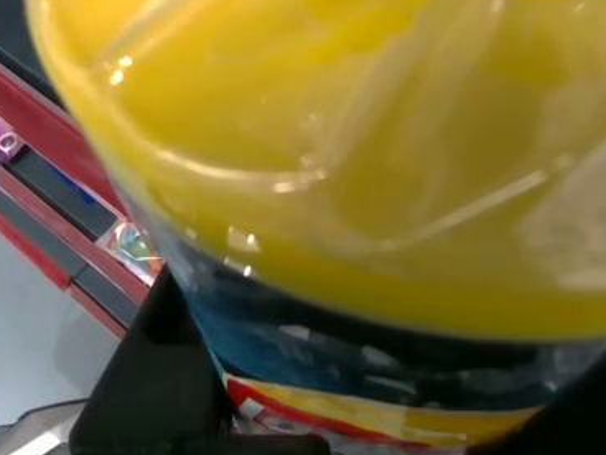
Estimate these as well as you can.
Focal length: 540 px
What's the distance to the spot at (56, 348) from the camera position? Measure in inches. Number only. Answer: 46.8
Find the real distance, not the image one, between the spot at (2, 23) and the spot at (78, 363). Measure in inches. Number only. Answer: 37.7
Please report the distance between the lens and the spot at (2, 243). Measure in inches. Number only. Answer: 50.5
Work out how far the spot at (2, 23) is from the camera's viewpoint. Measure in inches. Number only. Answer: 14.5
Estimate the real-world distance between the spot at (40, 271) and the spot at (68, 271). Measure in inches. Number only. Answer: 5.9
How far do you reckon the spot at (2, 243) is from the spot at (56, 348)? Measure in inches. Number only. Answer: 12.0
